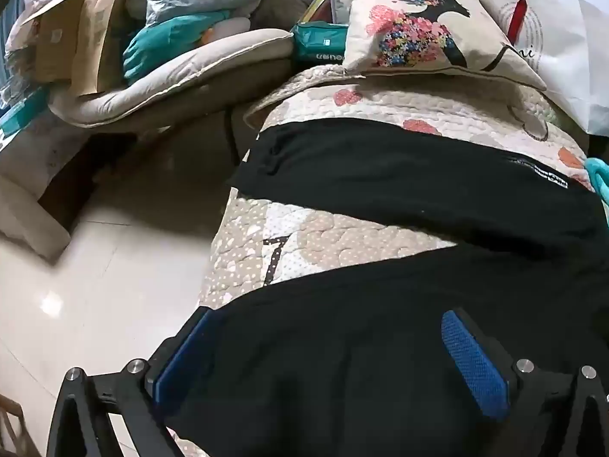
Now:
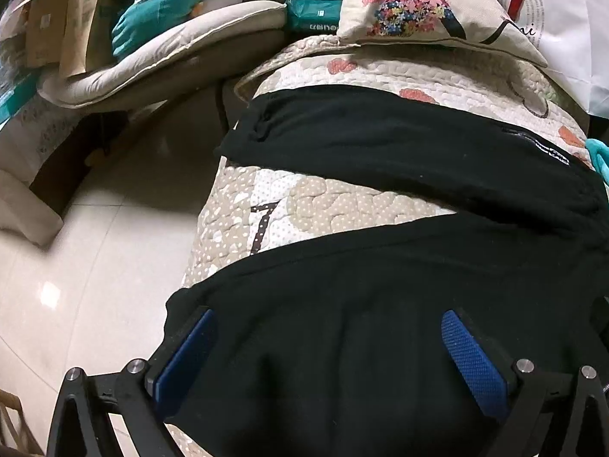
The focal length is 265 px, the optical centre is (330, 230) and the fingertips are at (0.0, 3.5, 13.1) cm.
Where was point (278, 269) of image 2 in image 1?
[289, 300]
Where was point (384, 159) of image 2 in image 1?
[388, 194]
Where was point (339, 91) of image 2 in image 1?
[345, 124]
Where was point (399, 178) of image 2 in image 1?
[402, 212]
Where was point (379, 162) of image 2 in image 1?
[384, 198]
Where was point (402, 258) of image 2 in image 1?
[404, 289]
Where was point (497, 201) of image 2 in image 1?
[495, 231]
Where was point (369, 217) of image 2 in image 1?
[375, 251]
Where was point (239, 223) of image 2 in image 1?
[252, 255]
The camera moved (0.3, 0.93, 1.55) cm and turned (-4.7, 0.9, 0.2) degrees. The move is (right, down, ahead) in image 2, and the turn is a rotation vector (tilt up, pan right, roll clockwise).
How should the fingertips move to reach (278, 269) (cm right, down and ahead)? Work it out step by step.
Same point in image 1: (289, 300)
Lens distortion: small
Without the rotation = (289, 300) rotated by (4.7, -0.9, -0.2) degrees = (286, 277)
Parallax in x = 286 - 278 = 8 px, too small to triangulate
Depth by eye: about 16.8 cm
Right of the camera = (x - centre x) * depth / focal length = (278 - 330) * 16.8 / 265 = -3.3 cm
Down from the camera = (y - centre y) * depth / focal length = (269 - 230) * 16.8 / 265 = 2.5 cm
Offset = (right, down, depth) - fingertips = (-3.3, 2.5, 16.8) - (0.0, 3.5, 13.1) = (-3.3, -1.0, 3.7) cm
Between the fingers? no
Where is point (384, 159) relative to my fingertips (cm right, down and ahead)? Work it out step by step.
Same point in image 1: (388, 194)
Lens distortion: too large to triangulate
Depth by eye: about 22.1 cm
Right of the camera: about 4.7 cm
Down from the camera: about -6.2 cm
Offset = (right, down, depth) - fingertips = (4.7, -6.2, 22.1) - (0.0, 3.5, 13.1) = (4.7, -9.7, 9.0) cm
Between the fingers? no
